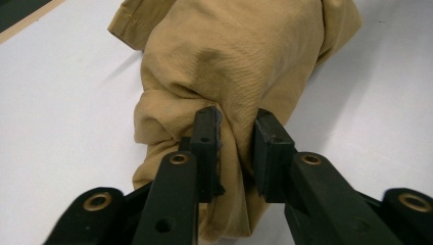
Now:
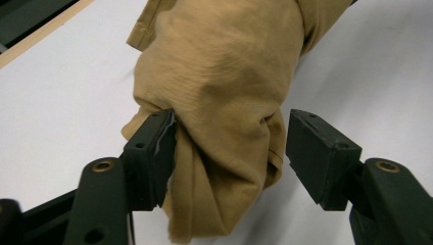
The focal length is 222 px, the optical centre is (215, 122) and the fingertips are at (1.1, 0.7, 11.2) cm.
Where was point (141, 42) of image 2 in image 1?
[125, 30]
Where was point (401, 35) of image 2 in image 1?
[391, 29]
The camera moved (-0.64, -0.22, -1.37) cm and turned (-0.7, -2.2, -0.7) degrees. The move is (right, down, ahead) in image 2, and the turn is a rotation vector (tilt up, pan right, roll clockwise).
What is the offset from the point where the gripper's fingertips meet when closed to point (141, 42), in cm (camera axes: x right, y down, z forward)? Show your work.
Match in image 1: (125, 30)
Lens distortion: too large to triangulate
Depth by eye: about 19.7 cm
Right of the camera = (x - centre x) * depth / focal length = (141 - 215) * 19.7 / 222 = -6.6 cm
Down from the camera = (y - centre y) * depth / focal length = (42 - 122) * 19.7 / 222 = -7.1 cm
From the fingertips = (right, down, depth) - fingertips = (-6.6, -7.1, 19.7) - (1.1, 0.7, 11.2) = (-7.7, -7.8, 8.5) cm
If I closed now, would that point be between the fingertips? no
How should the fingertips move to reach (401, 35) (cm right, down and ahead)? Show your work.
Match in image 1: (391, 29)
Lens distortion: small
With the camera's turn undone = (391, 29) rotated by (0.7, 2.2, 0.7) degrees = (408, 25)
Shift in y = 25 - 35 = -10 px
Pixels from centre = 25 - 122 = -97 px
Depth = (focal length * move down - pixels from centre * move ahead) / shift = (222 * (-0.22) - (-97) * (-1.37)) / (-10) = (-48.84 - 132.89) / (-10) = -181.73 / (-10) = 18.2 cm
Right of the camera: about 15.5 cm
Down from the camera: about -7.2 cm
From the fingertips = (right, down, depth) - fingertips = (15.5, -7.2, 18.2) - (1.1, 0.7, 11.2) = (14.4, -7.9, 7.0) cm
If I closed now, would that point be between the fingertips? no
